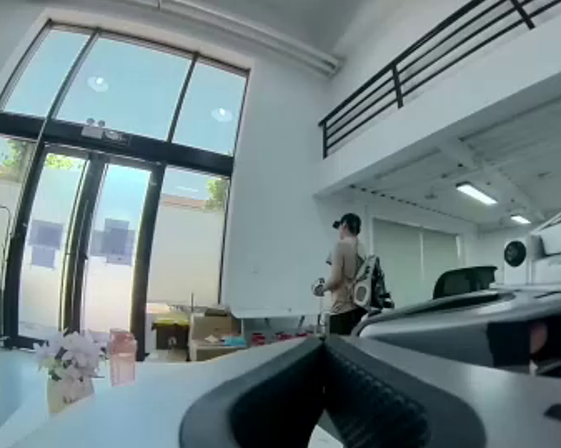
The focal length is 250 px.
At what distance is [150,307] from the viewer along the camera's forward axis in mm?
2799

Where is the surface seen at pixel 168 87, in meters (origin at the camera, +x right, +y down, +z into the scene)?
(-1.651, -1.936, 3.276)

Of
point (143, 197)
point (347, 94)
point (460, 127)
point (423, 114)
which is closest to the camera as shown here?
point (460, 127)

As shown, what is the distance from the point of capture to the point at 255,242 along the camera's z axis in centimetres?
316.4

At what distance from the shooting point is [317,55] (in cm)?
367.6

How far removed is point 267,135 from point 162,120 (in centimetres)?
146.0

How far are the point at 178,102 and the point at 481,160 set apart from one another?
13.371 ft

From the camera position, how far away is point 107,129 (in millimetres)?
2821

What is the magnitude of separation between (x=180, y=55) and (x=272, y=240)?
10.346ft

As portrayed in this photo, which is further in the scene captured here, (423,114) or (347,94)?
(347,94)

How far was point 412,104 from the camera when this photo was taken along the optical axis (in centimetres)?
209.2

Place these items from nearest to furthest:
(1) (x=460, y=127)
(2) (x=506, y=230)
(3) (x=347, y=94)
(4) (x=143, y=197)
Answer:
(1) (x=460, y=127)
(4) (x=143, y=197)
(3) (x=347, y=94)
(2) (x=506, y=230)

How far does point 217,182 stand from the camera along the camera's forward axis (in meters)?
3.385

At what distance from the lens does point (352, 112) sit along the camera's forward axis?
10.877 ft

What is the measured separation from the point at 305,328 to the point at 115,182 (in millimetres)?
2887

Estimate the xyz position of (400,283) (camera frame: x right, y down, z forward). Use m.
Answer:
(2.180, 1.127, 4.213)

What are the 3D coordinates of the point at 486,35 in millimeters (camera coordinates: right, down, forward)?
(1869, -1800, 1520)

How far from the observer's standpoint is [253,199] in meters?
3.259

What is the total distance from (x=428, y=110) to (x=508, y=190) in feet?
8.654

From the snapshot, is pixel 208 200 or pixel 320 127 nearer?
pixel 208 200

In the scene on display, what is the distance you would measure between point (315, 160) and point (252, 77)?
5.379 feet

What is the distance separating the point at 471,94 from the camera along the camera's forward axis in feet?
4.962

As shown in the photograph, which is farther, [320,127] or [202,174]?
[320,127]
